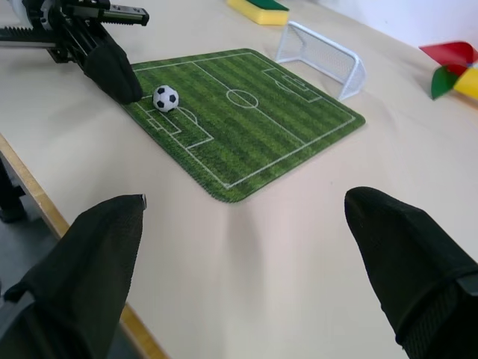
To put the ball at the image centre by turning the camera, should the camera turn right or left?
left
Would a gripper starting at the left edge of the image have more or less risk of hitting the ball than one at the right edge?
more
